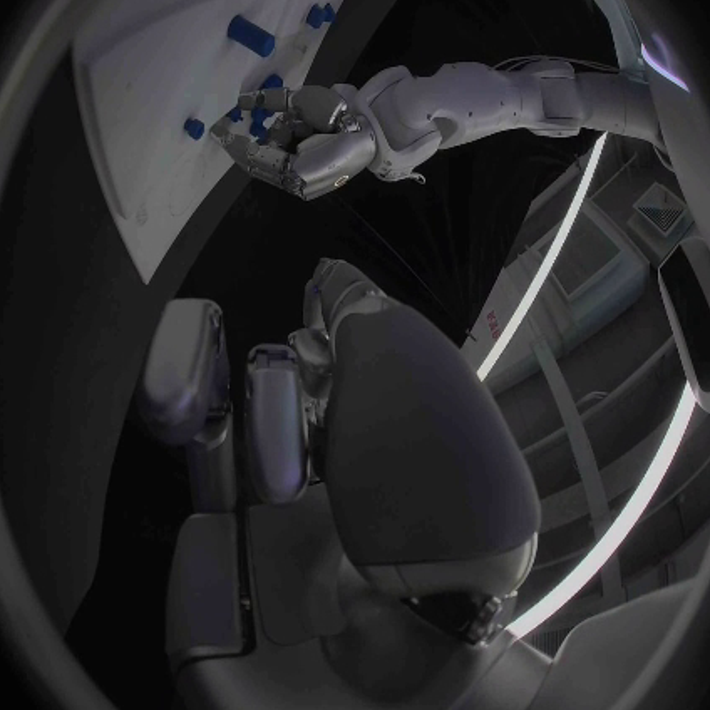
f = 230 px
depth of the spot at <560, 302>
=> 185.7 cm
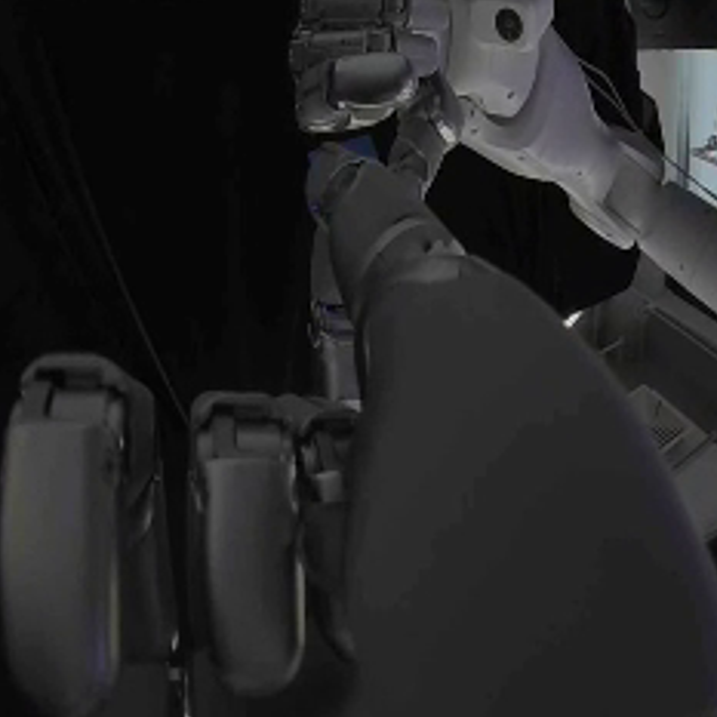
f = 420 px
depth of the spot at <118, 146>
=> 59.1 cm
